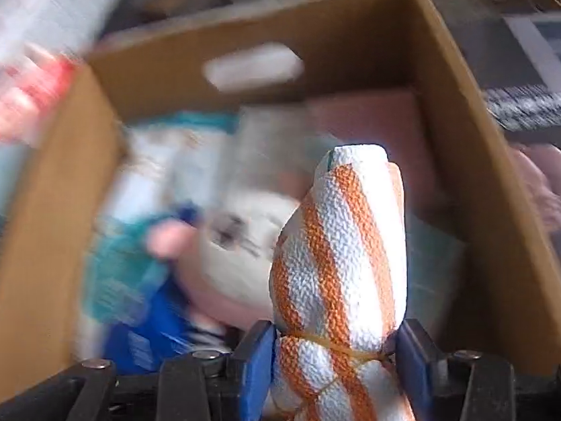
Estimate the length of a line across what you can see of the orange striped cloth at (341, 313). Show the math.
Actual size ≈ 3.5 cm
Opposite edges: (274, 322), (405, 305)
Size in pixels = √((405 - 274)² + (322 - 305)²) = 132 px
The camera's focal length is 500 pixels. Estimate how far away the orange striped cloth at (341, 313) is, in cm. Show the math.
Distance from the camera = focal length × actual size / size in pixels = 500 × 3.5 / 132 = 13.3 cm
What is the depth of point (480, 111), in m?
0.270
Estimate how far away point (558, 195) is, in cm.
42.5
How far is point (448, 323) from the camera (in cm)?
28.3
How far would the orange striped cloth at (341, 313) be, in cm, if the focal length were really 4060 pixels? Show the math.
Distance from the camera = focal length × actual size / size in pixels = 4060 × 3.5 / 132 = 107.7 cm
